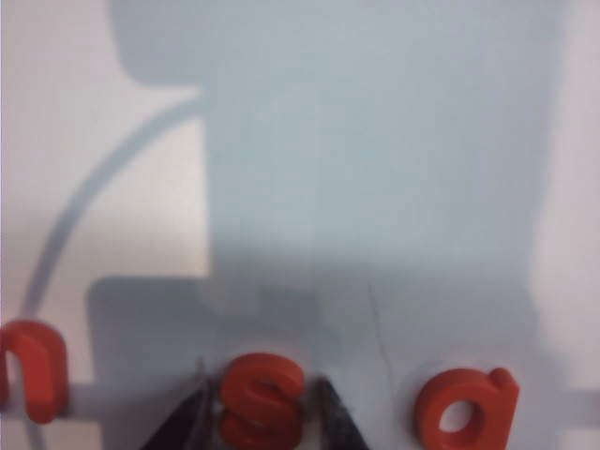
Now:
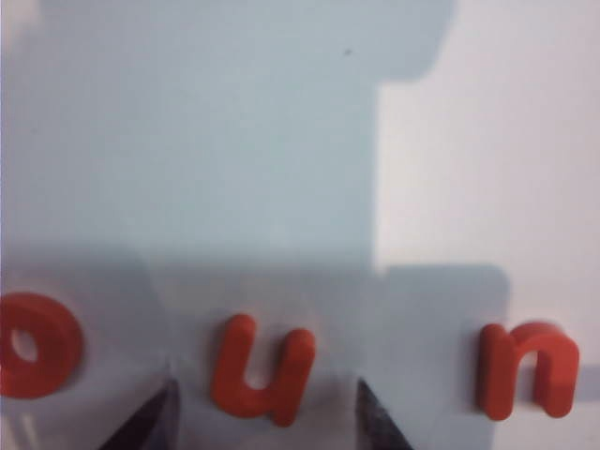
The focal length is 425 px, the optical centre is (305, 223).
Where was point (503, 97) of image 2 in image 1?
out of view
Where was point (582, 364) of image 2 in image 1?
[82, 379]
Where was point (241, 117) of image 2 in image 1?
out of view
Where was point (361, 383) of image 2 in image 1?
on the gripper
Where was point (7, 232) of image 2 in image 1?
out of view
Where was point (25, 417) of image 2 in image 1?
out of view
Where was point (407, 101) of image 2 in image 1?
out of view
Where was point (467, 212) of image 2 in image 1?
out of view
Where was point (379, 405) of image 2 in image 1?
on the gripper
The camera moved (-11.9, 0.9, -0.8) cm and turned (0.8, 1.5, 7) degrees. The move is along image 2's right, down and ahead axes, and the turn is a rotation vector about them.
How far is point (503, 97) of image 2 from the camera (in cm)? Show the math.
In image 1: out of view, so can't triangulate
Depth ~ 9.1 cm
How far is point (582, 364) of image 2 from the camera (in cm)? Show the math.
In image 1: (82, 379)
Lens distortion: small
Corrected for the turn = (82, 379) rotated by (-0.8, -1.5, -7) degrees = (88, 415)
Disparity in x = 88 - 582 = -494 px
Pixels from centre = 88 - 305 = -217 px
Depth = (focal length * move right - pixels from centre * move ahead) / disparity = (425 * (-11.9) - (-217) * (-0.8)) / (-494) = (-5057.5 - 173.6) / (-494) = -5231.1 / (-494) = 10.6 cm
